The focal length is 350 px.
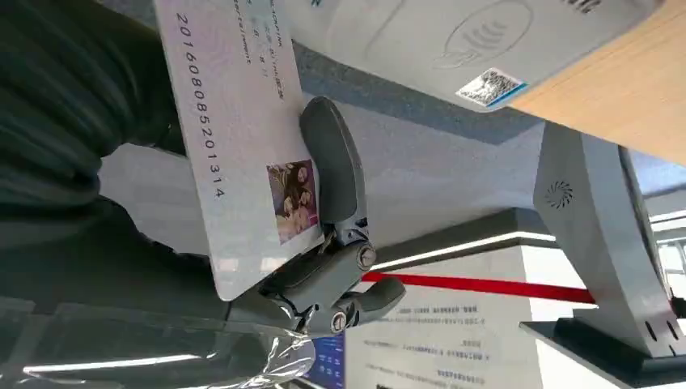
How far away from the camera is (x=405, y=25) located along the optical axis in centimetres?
13.5

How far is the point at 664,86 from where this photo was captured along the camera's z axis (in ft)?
0.689

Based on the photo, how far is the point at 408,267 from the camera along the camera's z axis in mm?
3571

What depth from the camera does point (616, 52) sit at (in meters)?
0.181

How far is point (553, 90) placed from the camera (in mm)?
211

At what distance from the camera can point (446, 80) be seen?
0.528 ft

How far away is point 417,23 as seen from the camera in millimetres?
134
